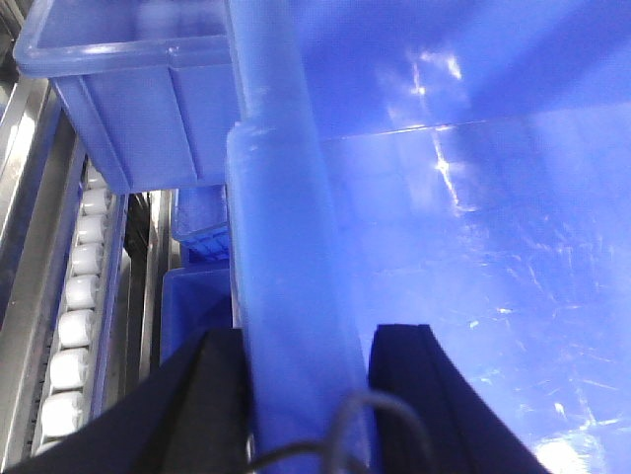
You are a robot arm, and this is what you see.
* **real distance point <177, 406> to point <44, 259>:** 436 mm
* **real distance point <221, 330> to point <98, 317>:** 432 mm
* **real distance point <102, 365> to point <295, 410>:** 439 mm
* **point <98, 317> z-depth:** 490 mm
* **range to point <295, 410>:** 94 mm
* **point <177, 406>/point <221, 330> farther from lens:** Point <221, 330>
